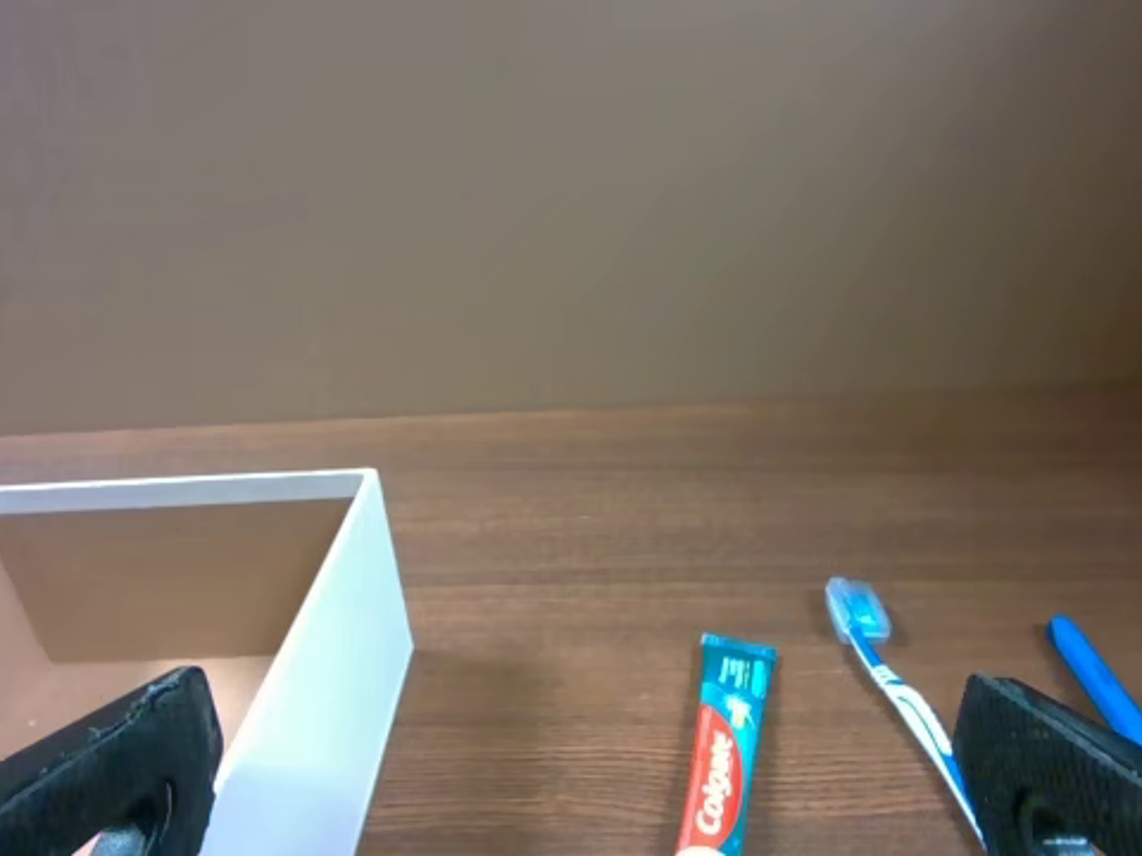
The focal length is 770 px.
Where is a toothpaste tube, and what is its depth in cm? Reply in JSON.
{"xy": [738, 662], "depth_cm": 34.8}
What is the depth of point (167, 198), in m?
0.549
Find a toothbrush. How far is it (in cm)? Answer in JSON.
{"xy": [855, 607], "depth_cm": 37.7}
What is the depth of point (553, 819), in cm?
29.1
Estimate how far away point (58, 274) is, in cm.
57.2
